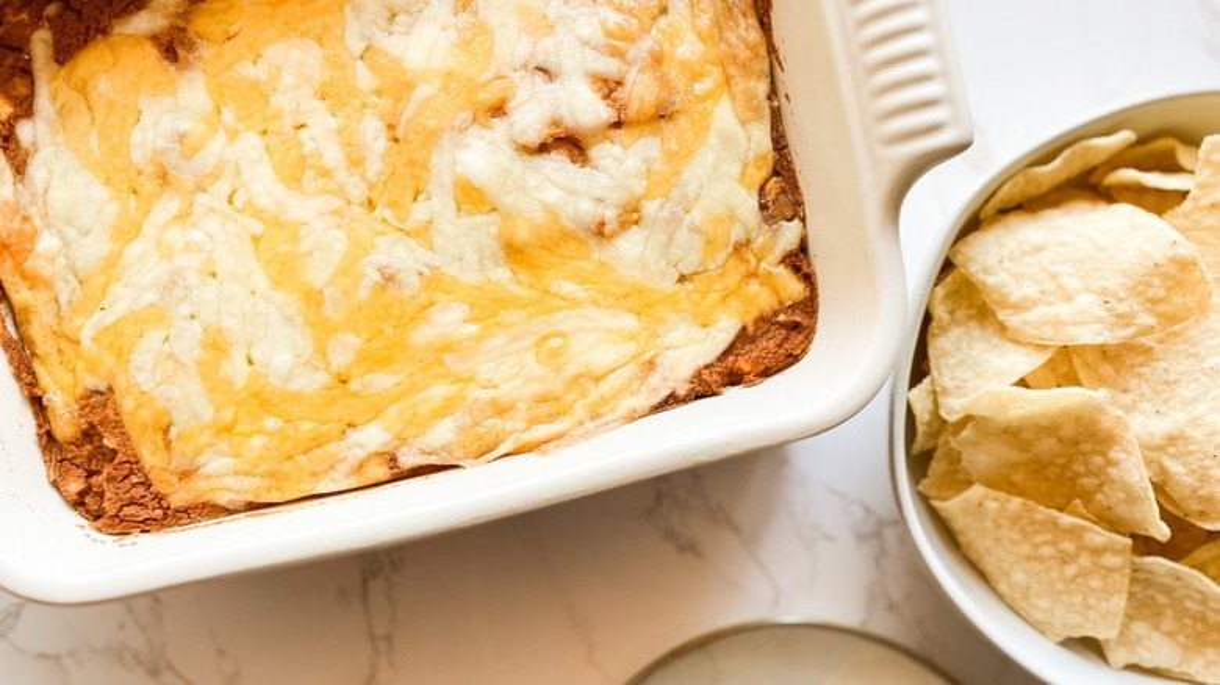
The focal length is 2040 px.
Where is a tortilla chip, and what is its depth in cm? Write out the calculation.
Pixel: (1084, 272)
Opposite edges: (950, 257), (1209, 282)
Size in the image = √((1209 − 950)² + (282 − 257)²) = 260 px
Physical size ≈ 6.6 cm
Depth = focal length × physical size ÷ size in the image = 2040 × 6.6 ÷ 260 = 51.8 cm
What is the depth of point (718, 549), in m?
0.56
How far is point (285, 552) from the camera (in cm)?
47.6
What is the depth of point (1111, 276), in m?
0.51
